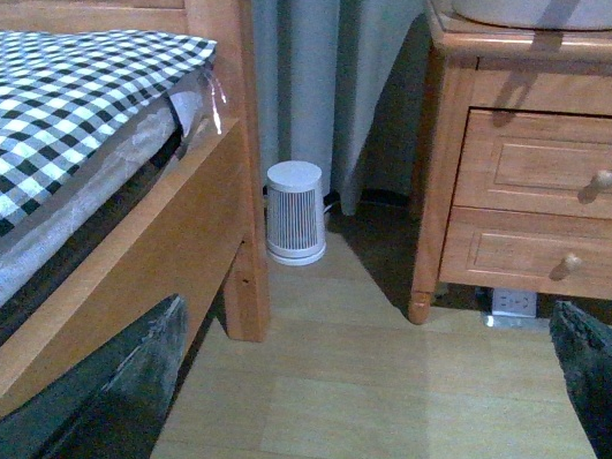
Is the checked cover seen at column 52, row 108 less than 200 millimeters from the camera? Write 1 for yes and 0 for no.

0

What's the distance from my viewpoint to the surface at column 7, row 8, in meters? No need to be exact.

Somewhere near 0.53 meters.

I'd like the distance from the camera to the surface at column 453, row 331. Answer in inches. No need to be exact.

It's 32 inches away.

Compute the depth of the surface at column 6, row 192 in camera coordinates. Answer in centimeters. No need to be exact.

25 centimeters.

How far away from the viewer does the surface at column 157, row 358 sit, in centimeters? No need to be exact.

The depth is 9 centimeters.

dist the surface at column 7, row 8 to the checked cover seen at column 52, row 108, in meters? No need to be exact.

Somewhere around 0.35 meters.

